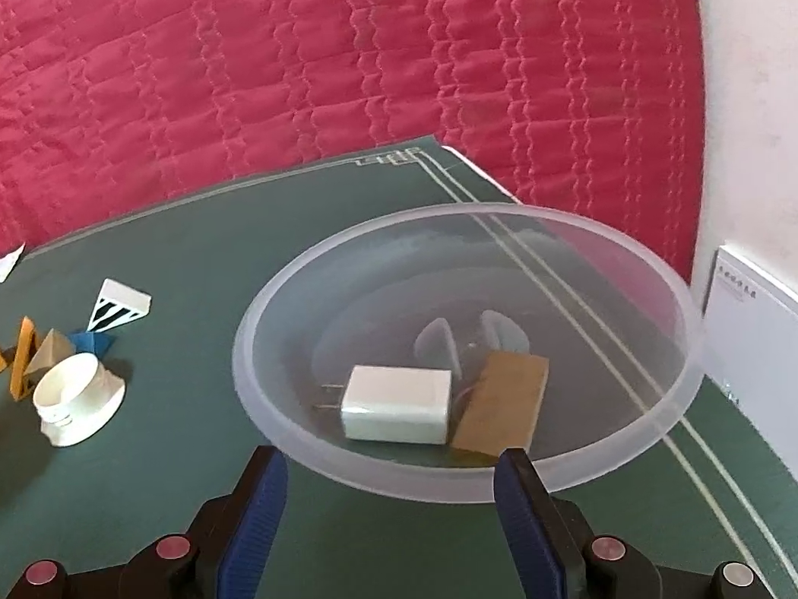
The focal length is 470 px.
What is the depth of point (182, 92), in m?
0.524
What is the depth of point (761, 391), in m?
0.646
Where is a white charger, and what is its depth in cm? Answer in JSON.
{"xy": [398, 405], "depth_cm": 18.6}
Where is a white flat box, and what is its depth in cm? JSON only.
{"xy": [782, 367], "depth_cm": 58.5}
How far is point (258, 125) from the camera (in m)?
0.568
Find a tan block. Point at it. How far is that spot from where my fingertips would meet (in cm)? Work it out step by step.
Where the fingertips would meet: pixel (391, 464), depth ≈ 12.9 cm
Tan block: pixel (501, 413), depth ≈ 18.1 cm
Ahead = object depth - fingertip depth = 18.1 - 12.9 = 5.2 cm
Right of the fingertips ≈ 4.4 cm
Down from the fingertips ≈ -0.5 cm
Total distance = √(ahead² + right² + down²) = √(5.2² + 4.4² + (-0.5)²) = 6.8 cm
